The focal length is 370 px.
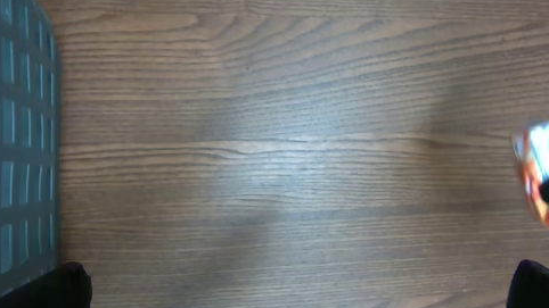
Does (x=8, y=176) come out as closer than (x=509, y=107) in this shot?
Yes

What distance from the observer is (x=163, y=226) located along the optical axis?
33.8 centimetres

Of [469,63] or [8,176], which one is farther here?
[469,63]

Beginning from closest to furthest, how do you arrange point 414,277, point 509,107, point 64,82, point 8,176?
point 8,176 < point 64,82 < point 414,277 < point 509,107

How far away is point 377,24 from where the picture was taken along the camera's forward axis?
0.38 meters

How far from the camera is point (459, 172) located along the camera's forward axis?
14.72 inches

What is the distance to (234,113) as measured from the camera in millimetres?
352

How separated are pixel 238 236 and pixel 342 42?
21.6 cm

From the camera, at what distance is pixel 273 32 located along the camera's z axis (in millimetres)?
362

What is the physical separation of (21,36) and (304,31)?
0.23 meters

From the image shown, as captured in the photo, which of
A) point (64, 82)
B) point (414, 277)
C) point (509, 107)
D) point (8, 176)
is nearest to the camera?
point (8, 176)

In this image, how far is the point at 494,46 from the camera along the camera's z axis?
38.8 centimetres

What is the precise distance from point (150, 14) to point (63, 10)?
0.253 ft

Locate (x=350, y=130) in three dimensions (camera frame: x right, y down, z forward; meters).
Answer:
(0.075, -0.024, 0.363)

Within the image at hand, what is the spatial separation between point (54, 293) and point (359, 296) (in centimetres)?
31.8

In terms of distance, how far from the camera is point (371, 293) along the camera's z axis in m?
0.36

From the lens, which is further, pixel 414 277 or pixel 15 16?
pixel 414 277

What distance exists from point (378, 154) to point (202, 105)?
0.584 ft

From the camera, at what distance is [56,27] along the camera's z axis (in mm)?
338

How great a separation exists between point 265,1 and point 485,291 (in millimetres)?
368

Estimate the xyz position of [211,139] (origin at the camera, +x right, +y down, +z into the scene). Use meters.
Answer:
(-0.058, -0.014, 0.348)

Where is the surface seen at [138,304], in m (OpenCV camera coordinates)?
(-0.120, 0.133, 0.331)

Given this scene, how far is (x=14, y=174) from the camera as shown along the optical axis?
0.784 ft
